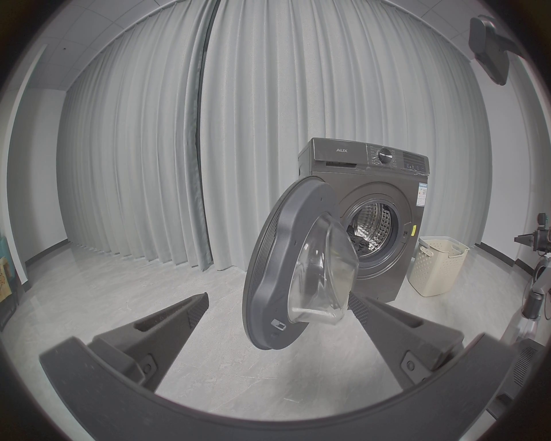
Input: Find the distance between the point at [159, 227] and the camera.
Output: 1048 millimeters from the camera.
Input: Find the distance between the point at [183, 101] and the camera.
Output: 745 millimeters from the camera.
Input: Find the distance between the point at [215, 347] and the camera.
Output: 516 millimeters from the camera.
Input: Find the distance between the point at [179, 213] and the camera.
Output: 1028 millimeters from the camera.
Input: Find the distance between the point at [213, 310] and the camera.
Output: 733 millimeters from the camera.
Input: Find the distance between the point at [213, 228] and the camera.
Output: 994 millimeters from the camera.
